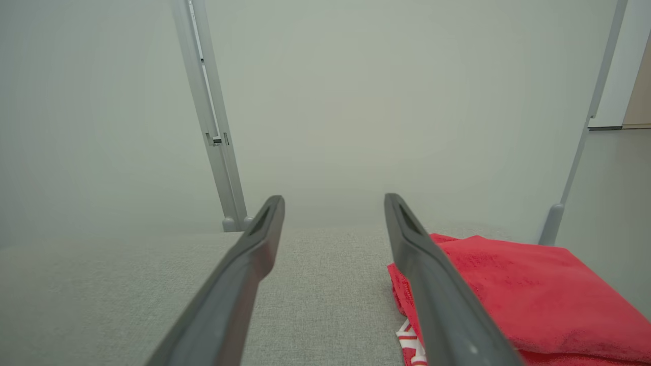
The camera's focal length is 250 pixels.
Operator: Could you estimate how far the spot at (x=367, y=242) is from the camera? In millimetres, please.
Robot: 419 mm.
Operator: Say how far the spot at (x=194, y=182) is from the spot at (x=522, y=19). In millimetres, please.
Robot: 951 mm.
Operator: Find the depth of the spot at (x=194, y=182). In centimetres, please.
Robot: 75.1 cm.
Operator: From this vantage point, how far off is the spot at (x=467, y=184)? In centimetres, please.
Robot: 71.5 cm.
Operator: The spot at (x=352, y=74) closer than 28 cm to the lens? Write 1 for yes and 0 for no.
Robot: 0
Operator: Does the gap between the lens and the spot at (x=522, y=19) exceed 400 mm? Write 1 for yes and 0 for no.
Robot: 1
